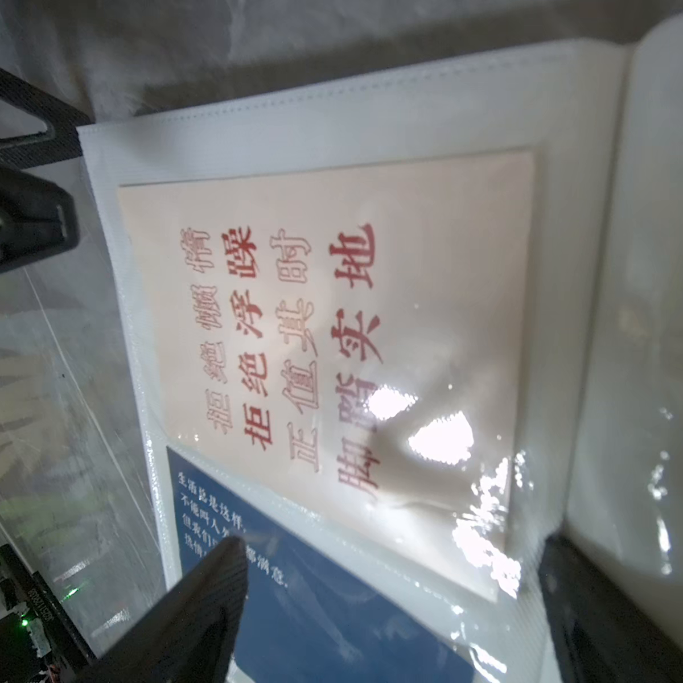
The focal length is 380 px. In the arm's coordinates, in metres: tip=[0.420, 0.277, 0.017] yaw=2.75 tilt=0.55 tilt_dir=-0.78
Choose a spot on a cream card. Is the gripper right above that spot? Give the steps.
Cream card: pixel (334, 290)
Going straight down, the gripper lands at: (407, 543)
Gap right in the image: about -0.018 m
Gap up in the image: about 0.061 m
Image right, in the arm's axes = (cos(yaw), sin(yaw)) = (cos(2.75), sin(2.75)) = (-0.924, 0.382)
Image up, in the arm's axes = (-sin(yaw), cos(yaw)) = (-0.382, -0.924)
Move = gap right * image right + gap up * image up = -0.018 * (-0.924, 0.382) + 0.061 * (-0.382, -0.924) = (-0.007, -0.063) m
Goal = tip + move = (0.420, 0.277) + (-0.007, -0.063) = (0.413, 0.214) m
Distance to move = sqrt((-0.007)^2 + (-0.063)^2) = 0.063 m
Lined up (within 0.02 m)? 0.063 >= 0.02, so no
